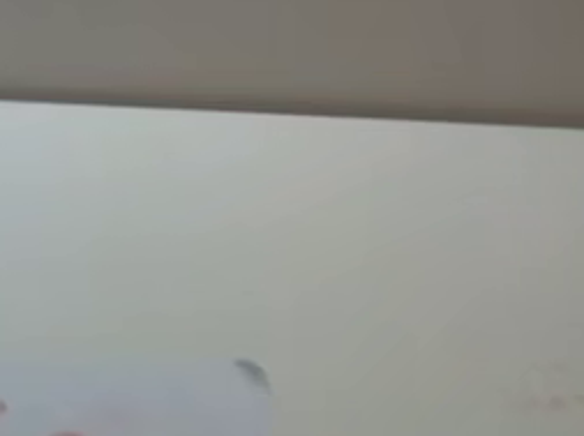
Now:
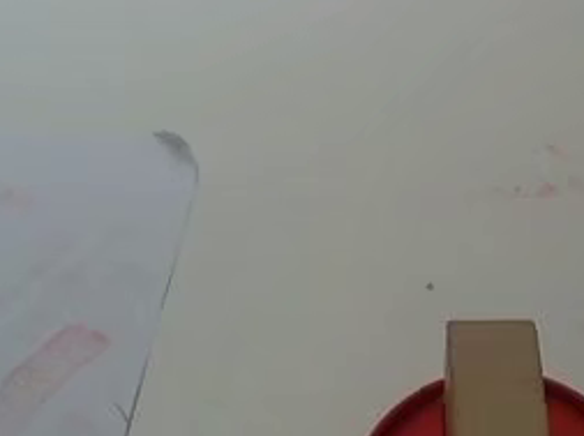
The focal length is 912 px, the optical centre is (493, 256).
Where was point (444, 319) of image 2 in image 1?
out of view
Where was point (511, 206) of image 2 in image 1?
[526, 417]
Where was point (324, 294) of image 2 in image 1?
out of view
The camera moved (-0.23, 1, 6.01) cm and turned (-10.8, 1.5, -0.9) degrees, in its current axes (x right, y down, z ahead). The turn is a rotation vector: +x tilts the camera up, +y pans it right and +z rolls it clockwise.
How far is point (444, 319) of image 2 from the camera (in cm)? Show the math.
In image 1: out of view, so can't triangulate
Estimated depth: about 23.4 cm
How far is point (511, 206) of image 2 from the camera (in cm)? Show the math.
In image 1: (526, 417)
Lens distortion: small
With the camera's turn undone = (526, 417) rotated by (10.8, -1.5, 0.9) degrees = (501, 244)
Shift in y = 244 - 206 = 38 px
Pixels from centre = 244 - 256 = -12 px
Depth = (focal length * move down - pixels from centre * move ahead) / shift = (912 * 1 - (-12) * 6.01) / 38 = (912 - (-72.12)) / 38 = 984.12 / 38 = 25.9 cm
